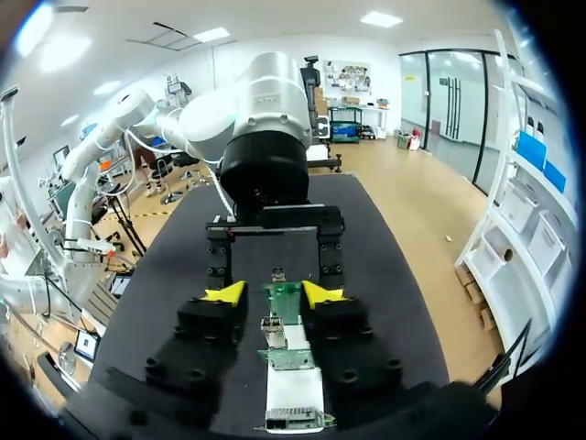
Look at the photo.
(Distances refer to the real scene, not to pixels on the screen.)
[request] Give an estimate of the distance between the point at 388,337 and the point at 341,71. Round it. Say it as you would aloud.
[reply] four hundred eleven centimetres
[request] Depth to the point at 288,362, please. Round it. Say it as you would aloud.
[reply] seventeen centimetres
[request] Say the depth of the point at 154,246. Round it. Say it as you would aloud.
[reply] forty-eight centimetres
[request] What margin of depth does the point at 341,71 have over the point at 223,233? Round it. Say it as you would aloud.
[reply] two hundred sixty-nine centimetres
[request] Depth estimate for the point at 388,337, please. Round it. Say it as you would aloud.
[reply] twenty-three centimetres
[request] From where this photo was taken, how far away is the point at 233,261? Round it. Say it as you would aloud.
[reply] forty-two centimetres
